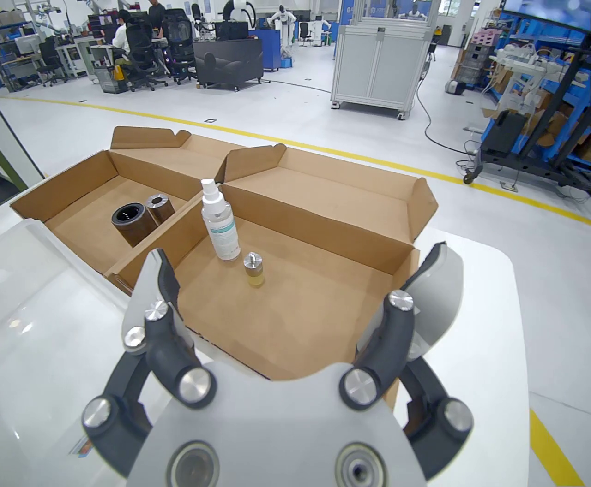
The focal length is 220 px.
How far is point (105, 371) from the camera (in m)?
0.253
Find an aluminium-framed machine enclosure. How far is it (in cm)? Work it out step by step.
Location: (382, 56)
Edges: (336, 45), (425, 60)
Size in the image = √((425 - 336)² + (60 - 45)²) = 90 px
Real size ≈ 99.7 cm
Depth = focal length · real size / size in the image = 220 · 99.7 / 90 = 243.7 cm
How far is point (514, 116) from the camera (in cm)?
142.7
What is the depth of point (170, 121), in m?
2.565
